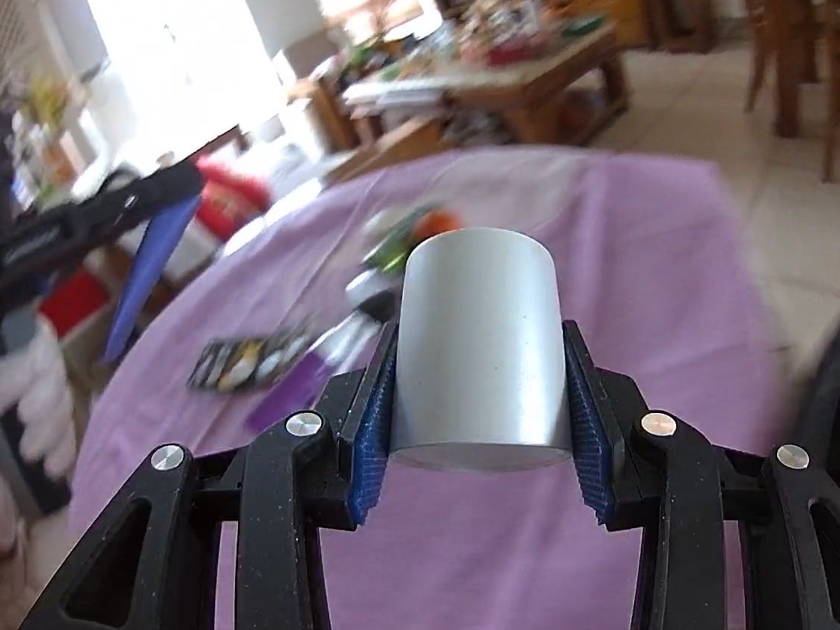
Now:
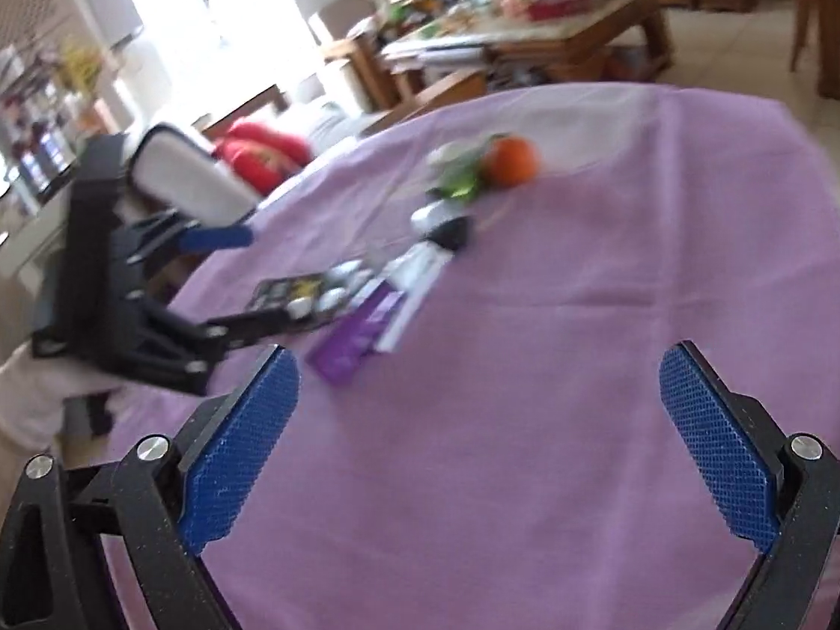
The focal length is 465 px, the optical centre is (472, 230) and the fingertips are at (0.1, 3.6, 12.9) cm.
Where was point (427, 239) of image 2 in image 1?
[359, 310]
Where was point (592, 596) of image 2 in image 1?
out of view
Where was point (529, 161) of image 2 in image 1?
[457, 233]
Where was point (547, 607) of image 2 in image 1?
out of view
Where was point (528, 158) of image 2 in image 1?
[456, 230]
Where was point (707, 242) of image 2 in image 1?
[620, 320]
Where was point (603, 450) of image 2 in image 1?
[503, 519]
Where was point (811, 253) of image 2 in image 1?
[717, 335]
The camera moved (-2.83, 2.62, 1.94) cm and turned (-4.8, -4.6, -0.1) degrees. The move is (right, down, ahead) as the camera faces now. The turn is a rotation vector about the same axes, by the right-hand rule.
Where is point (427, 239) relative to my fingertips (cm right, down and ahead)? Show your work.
In image 1: (359, 310)
Lens distortion: too large to triangulate
Depth ≈ 34.0 cm
Right of the camera = (x - centre x) · depth / focal length = (427 - 472) · 34.0 / 465 = -3.3 cm
Down from the camera = (y - centre y) · depth / focal length = (239 - 230) · 34.0 / 465 = 0.7 cm
Offset = (right, down, depth) - fingertips = (-3.3, 0.7, 34.0) - (0.1, 3.6, 12.9) = (-3.4, -2.9, 21.1) cm
Between the fingers? no
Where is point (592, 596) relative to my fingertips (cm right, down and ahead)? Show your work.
In image 1: out of view, so can't triangulate
Depth ≈ 13.4 cm
Right of the camera ≈ 4.7 cm
Down from the camera ≈ 14.2 cm
Offset = (right, down, depth) - fingertips = (4.7, 14.2, 13.4) - (0.1, 3.6, 12.9) = (4.6, 10.6, 0.5) cm
Between the fingers? no
